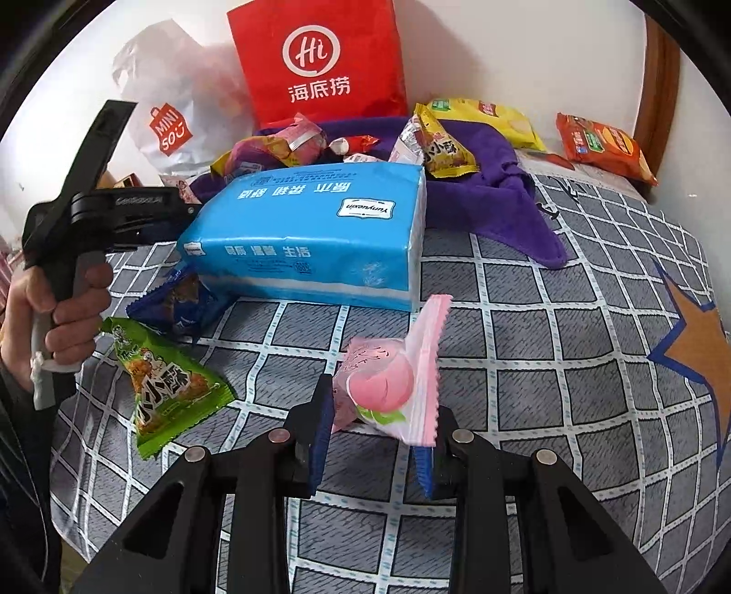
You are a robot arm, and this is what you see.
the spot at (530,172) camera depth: 25 centimeters
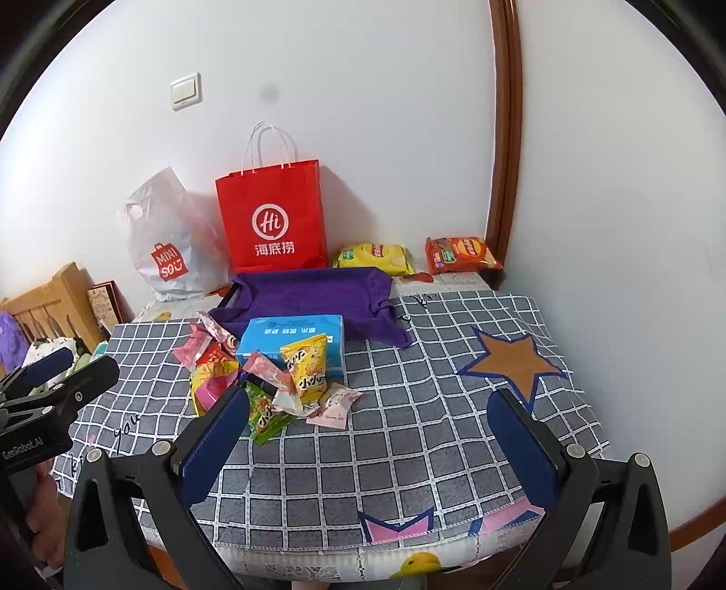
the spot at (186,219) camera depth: 51 centimeters
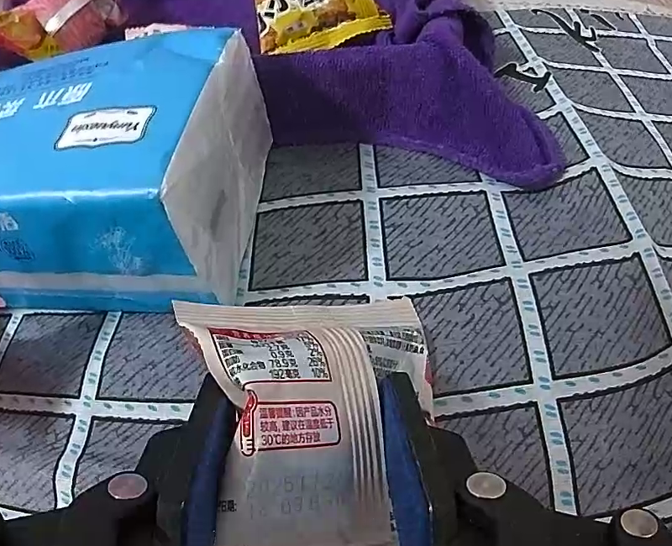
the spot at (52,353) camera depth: 15 centimeters
